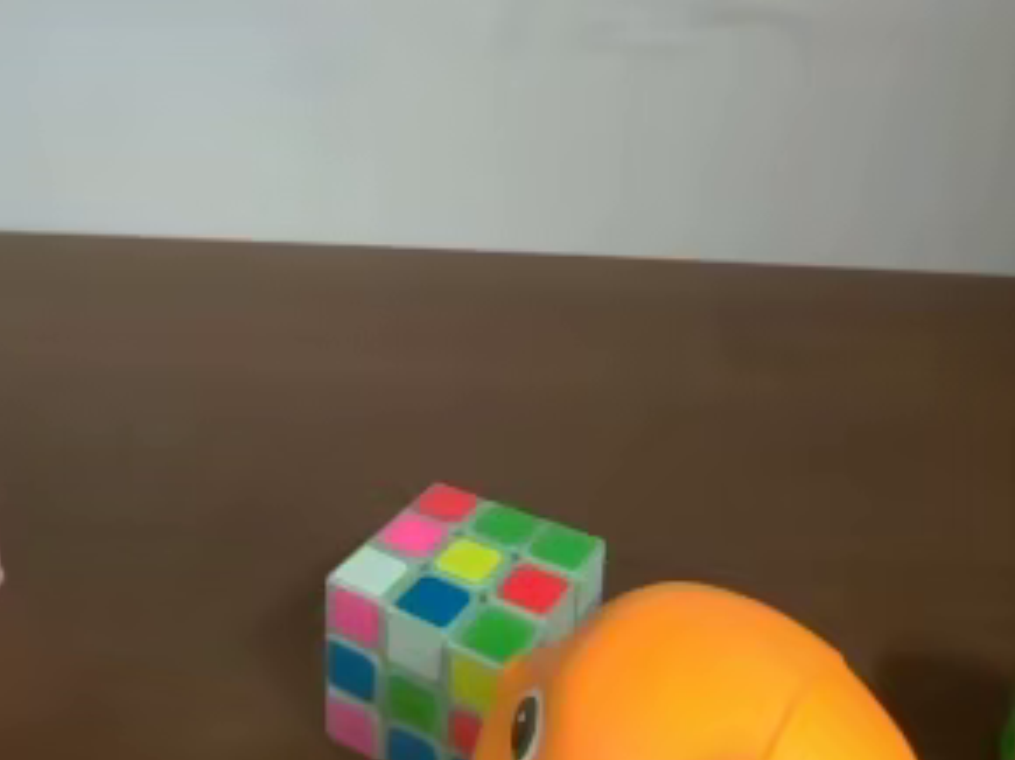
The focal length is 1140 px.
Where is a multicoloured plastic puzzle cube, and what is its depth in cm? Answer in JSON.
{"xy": [470, 579], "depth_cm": 29.2}
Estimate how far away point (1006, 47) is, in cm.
57.9
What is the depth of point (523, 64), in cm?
58.9
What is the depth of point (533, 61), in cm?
58.7
